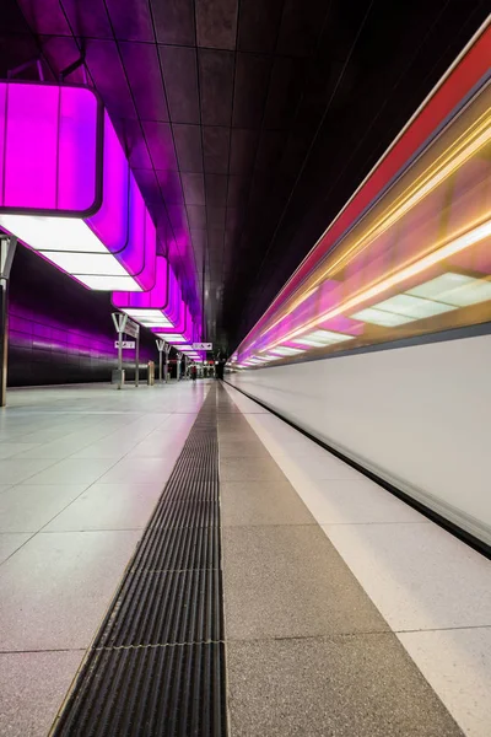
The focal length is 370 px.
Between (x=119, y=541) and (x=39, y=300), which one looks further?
(x=39, y=300)

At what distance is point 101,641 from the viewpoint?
1.26m

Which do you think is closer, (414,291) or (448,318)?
(448,318)

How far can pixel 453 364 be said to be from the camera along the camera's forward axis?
212 cm

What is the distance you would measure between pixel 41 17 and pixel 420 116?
14.9ft

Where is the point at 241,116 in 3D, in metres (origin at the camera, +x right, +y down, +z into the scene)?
(-0.07, -3.87, 5.64)

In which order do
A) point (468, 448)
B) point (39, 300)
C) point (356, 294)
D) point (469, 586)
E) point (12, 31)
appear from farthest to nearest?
point (39, 300), point (12, 31), point (356, 294), point (468, 448), point (469, 586)

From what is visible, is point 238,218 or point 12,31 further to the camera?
point 238,218

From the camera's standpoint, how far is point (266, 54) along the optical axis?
4508mm

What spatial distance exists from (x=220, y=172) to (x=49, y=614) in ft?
25.0

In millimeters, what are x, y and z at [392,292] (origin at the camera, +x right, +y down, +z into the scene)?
(1182, -608, 2959)

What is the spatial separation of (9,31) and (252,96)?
303 cm

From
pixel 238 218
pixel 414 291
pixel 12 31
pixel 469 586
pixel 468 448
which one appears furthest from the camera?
pixel 238 218

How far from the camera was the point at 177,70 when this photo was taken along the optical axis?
15.7 feet

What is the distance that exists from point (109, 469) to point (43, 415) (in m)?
4.94

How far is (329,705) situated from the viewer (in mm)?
1008

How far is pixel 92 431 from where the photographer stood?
567cm

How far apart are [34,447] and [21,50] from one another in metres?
5.03

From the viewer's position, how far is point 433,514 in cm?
230

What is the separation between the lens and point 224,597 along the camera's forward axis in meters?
1.52

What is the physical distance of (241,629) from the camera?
4.34ft

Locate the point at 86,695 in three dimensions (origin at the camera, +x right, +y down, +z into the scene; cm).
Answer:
(-45, 94, 105)

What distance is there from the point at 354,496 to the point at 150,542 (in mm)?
1502
